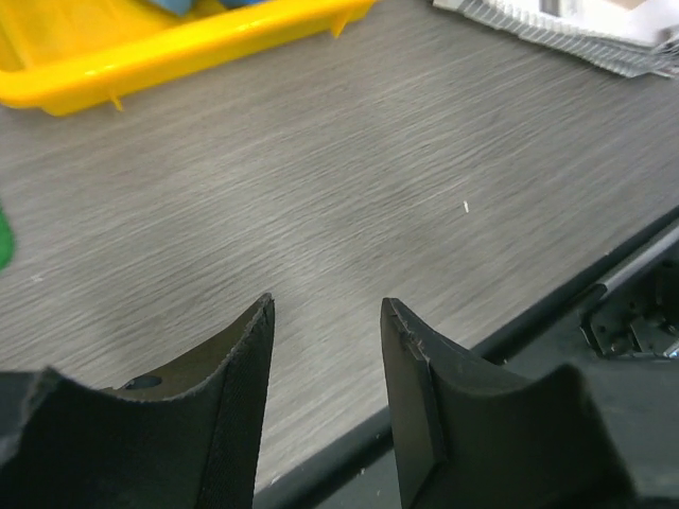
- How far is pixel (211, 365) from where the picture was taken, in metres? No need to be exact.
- Somewhere near 0.09 m.
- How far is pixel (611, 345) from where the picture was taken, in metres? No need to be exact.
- Somewhere near 0.34 m.
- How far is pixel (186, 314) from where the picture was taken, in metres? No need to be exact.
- Somewhere near 0.25 m.
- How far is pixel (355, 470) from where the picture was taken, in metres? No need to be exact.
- Somewhere near 0.28 m.
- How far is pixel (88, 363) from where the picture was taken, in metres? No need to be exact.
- Somewhere near 0.23 m.
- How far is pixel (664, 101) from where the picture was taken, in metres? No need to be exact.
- Somewhere near 0.40 m.
